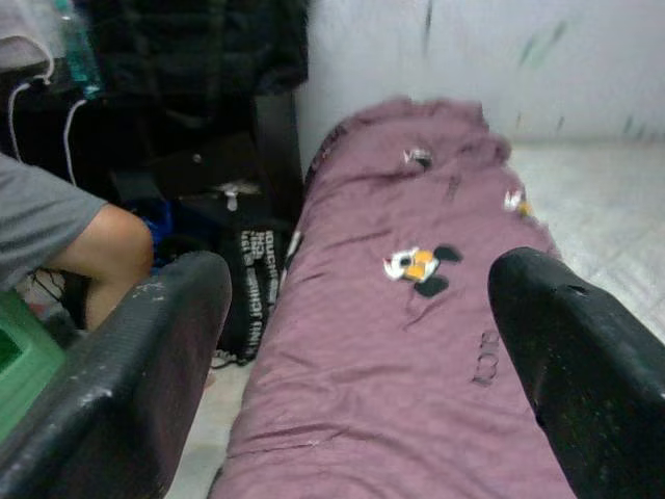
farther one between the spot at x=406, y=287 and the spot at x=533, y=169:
The spot at x=533, y=169
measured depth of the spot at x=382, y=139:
1079 mm
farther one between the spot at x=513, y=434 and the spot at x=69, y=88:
The spot at x=69, y=88
